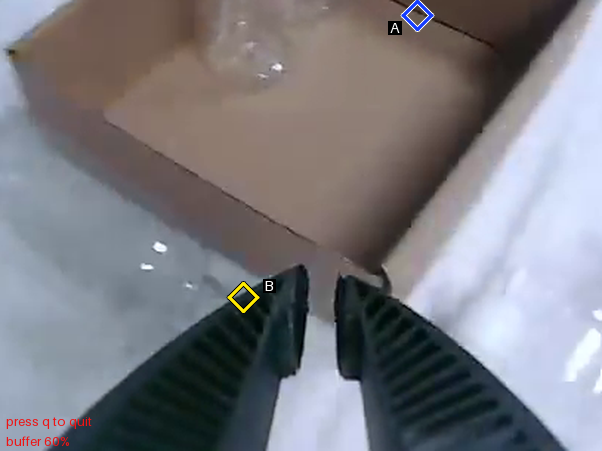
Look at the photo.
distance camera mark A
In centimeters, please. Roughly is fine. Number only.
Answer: 32
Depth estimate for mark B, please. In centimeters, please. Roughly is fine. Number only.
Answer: 13
